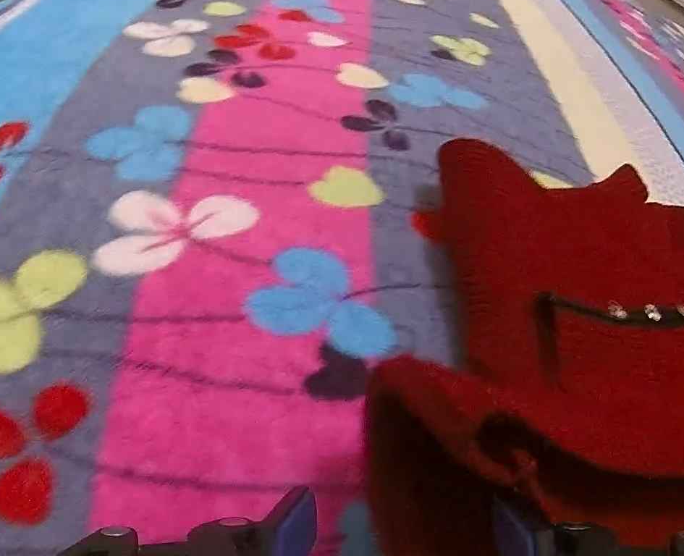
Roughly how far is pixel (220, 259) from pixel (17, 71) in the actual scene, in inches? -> 9.7 in
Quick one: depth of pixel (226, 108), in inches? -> 13.9 in
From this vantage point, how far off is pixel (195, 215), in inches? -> 11.1 in
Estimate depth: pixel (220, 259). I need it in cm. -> 26.5 cm
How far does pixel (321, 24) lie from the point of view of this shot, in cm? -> 48.8 cm
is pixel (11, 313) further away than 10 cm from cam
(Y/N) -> Y
